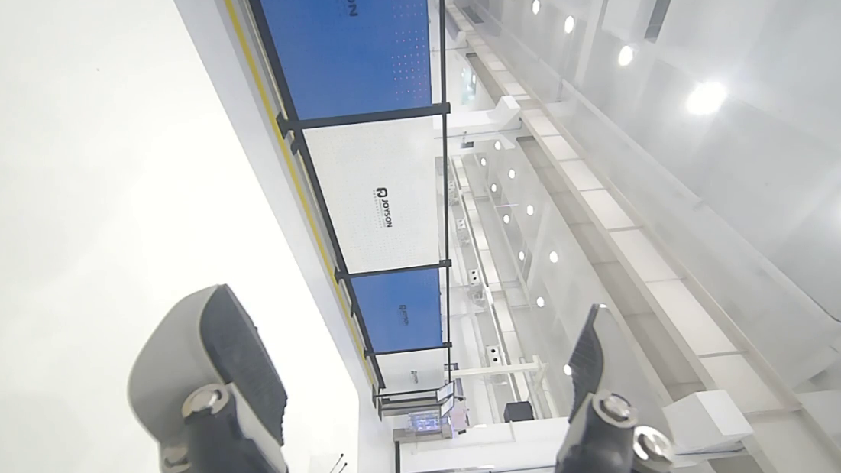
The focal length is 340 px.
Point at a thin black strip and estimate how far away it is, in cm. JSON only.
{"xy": [433, 109], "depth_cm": 189.5}
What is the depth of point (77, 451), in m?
0.200
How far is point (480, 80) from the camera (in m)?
6.895
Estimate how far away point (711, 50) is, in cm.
307.7
